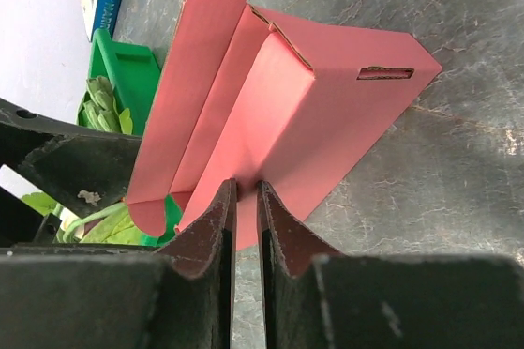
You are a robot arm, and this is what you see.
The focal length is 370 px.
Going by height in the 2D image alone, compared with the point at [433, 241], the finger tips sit higher.
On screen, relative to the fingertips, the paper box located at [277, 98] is higher.
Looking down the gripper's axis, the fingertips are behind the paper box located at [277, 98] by 0.3 in.
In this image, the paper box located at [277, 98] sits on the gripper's right.
